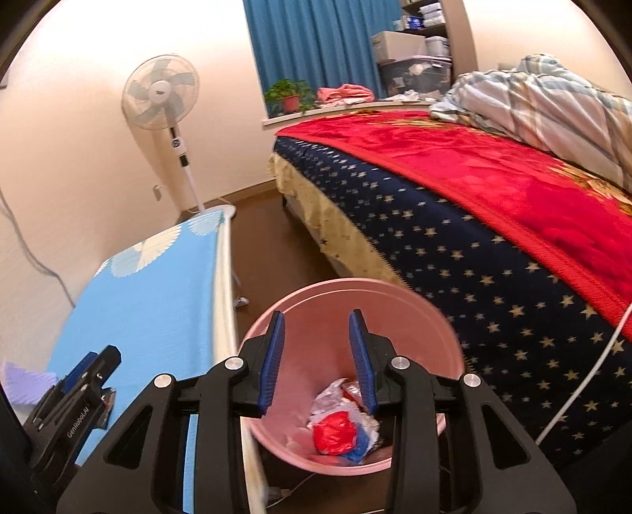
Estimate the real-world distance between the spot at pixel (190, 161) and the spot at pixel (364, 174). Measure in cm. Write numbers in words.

One hundred forty-five centimetres.

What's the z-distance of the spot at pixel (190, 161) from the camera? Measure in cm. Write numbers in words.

One hundred thirty-six centimetres.

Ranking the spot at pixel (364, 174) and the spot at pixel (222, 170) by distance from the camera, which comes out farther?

The spot at pixel (222, 170).

